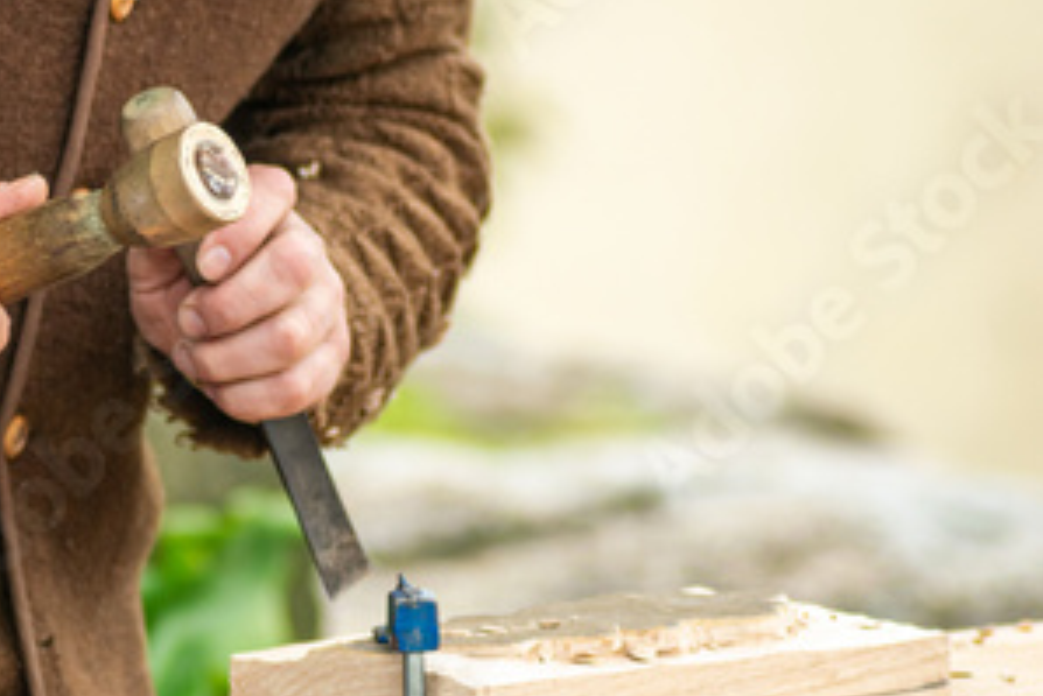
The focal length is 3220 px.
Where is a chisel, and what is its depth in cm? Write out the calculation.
Pixel: (166, 215)
Edges: (120, 113), (365, 571)
Apparent size = √((365 - 120)² + (571 - 113)²) = 519 px
Actual size ≈ 20.4 cm
Distance = focal length · actual size / apparent size = 3220 · 20.4 / 519 = 126.6 cm
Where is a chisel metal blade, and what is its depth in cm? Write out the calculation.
Pixel: (316, 501)
Edges: (285, 417), (348, 585)
Apparent size = √((348 - 285)² + (585 - 417)²) = 179 px
Actual size ≈ 8.0 cm
Distance = focal length · actual size / apparent size = 3220 · 8.0 / 179 = 143.9 cm
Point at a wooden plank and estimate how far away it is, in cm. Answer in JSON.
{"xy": [596, 680], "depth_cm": 130.2}
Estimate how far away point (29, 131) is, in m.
1.485
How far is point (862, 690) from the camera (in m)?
1.380
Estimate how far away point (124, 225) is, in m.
1.253
